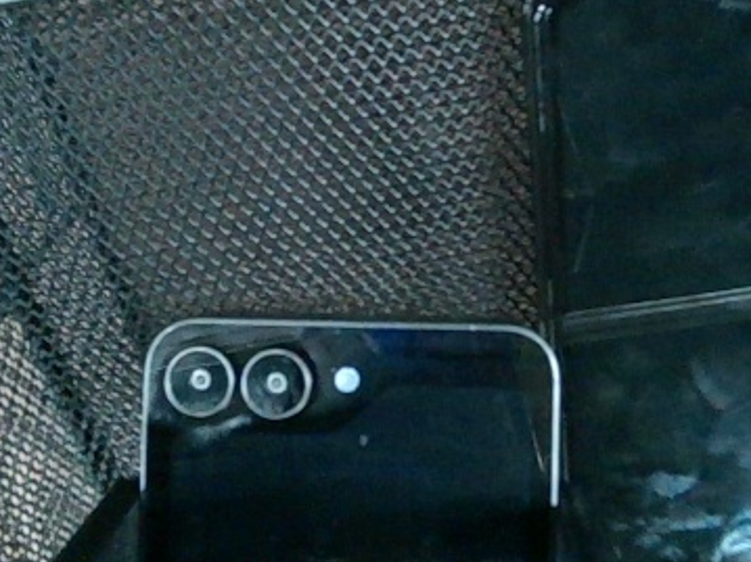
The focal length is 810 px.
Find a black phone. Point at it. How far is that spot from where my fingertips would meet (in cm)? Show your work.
Where the fingertips would meet: at (357, 515), depth ~ 16.4 cm
Black phone: at (352, 477), depth ~ 14.3 cm
Forward = object depth - fingertip depth = 14.3 - 16.4 = -2.1 cm
Right of the fingertips ~ 0.1 cm
Down from the fingertips ~ -1.4 cm
Total distance = sqrt(forward**2 + right**2 + down**2) = sqrt((-2.1)**2 + 0.1**2 + (-1.4)**2) = 2.5 cm
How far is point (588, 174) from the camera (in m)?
0.147
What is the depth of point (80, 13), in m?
0.255
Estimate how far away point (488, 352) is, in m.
0.143
